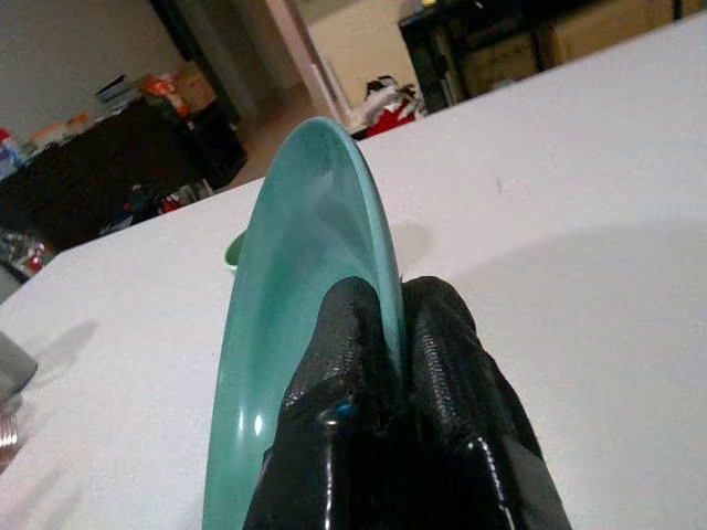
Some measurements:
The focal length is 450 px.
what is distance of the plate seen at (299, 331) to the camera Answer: Roughly 20.9 cm
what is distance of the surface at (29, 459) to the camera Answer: Roughly 39.2 cm
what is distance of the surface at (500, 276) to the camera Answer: Roughly 31.6 cm
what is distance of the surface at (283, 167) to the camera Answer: Roughly 17.1 cm
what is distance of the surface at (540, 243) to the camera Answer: Roughly 32.5 cm
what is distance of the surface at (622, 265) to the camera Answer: Roughly 27.6 cm
